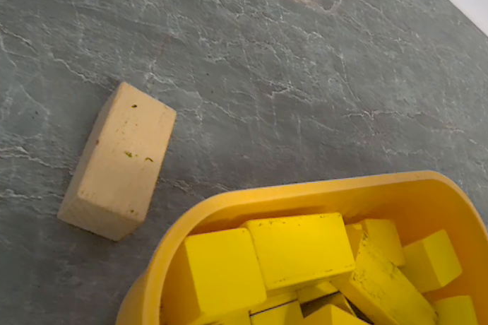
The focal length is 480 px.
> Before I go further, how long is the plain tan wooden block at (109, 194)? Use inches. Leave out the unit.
2.5
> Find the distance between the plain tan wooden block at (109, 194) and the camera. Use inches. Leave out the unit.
7.9
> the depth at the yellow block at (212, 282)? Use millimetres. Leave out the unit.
181
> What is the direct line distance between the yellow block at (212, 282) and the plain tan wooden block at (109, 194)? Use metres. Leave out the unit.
0.060
